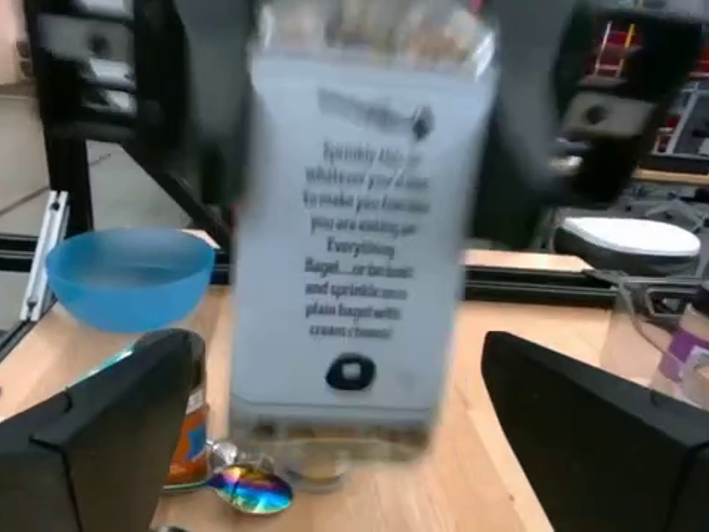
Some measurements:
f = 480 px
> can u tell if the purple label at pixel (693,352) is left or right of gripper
Right, as far as I can tell.
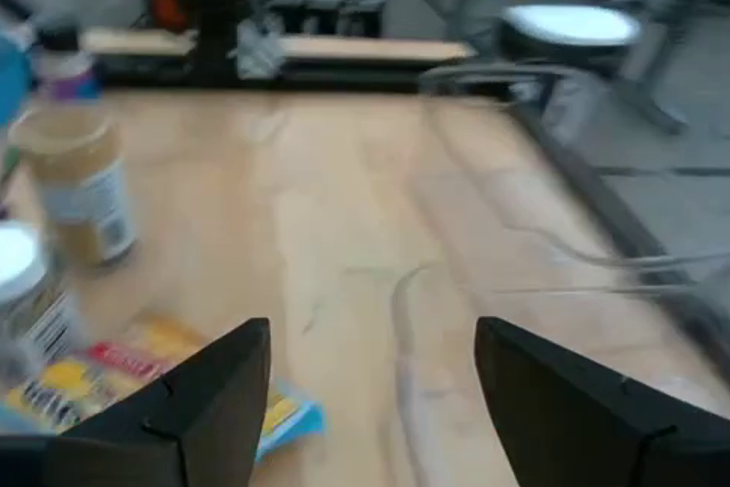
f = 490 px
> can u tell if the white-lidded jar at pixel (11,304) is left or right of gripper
Left, as far as I can tell.
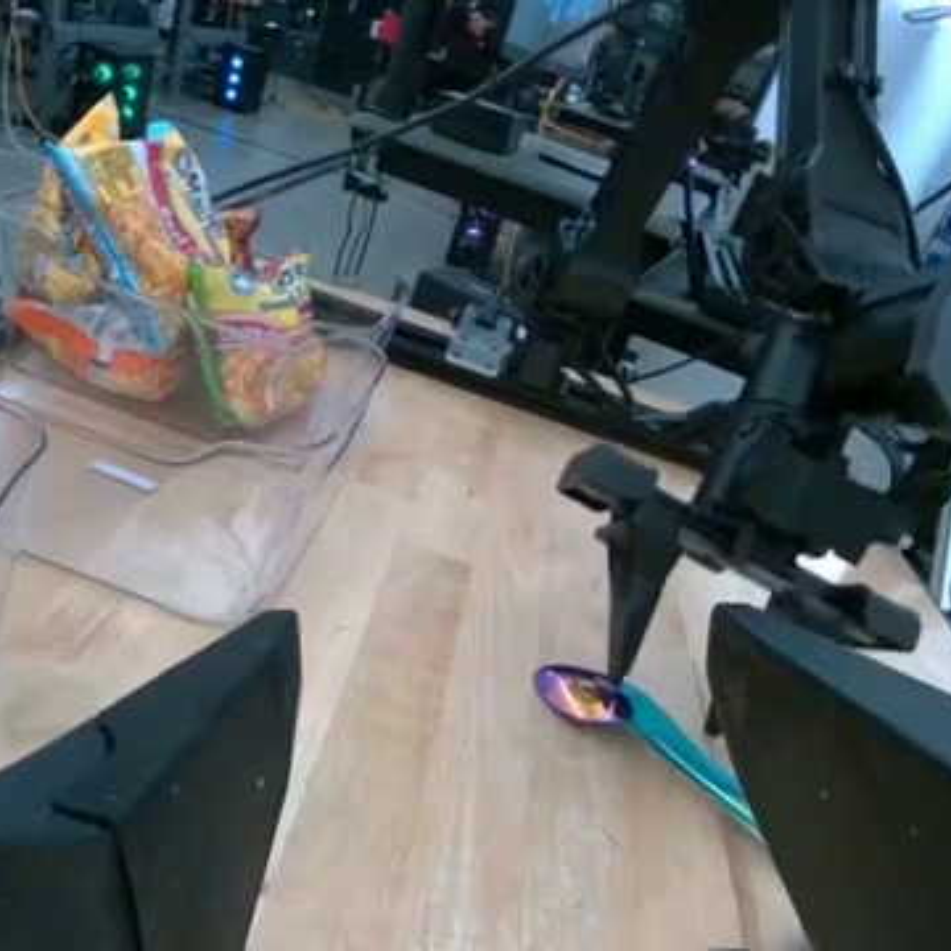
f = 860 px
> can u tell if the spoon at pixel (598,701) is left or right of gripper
Right, as far as I can tell.
